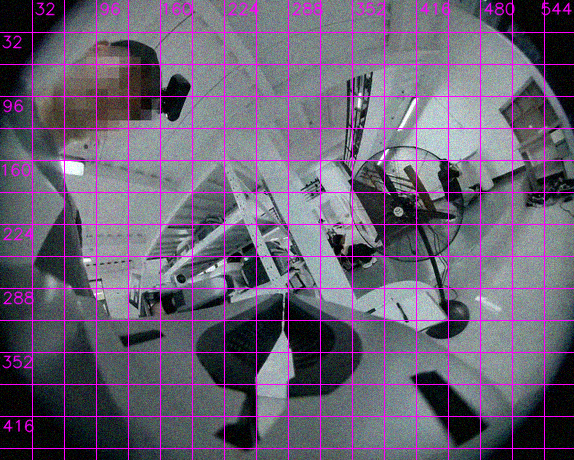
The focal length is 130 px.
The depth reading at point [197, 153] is 1.53 m.
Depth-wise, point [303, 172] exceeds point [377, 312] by 5.71 m.
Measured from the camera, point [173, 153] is 1.31 m away.
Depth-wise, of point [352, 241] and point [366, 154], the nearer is point [352, 241].
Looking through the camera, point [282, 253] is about 0.92 m away.
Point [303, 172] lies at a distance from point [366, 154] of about 3.12 m.
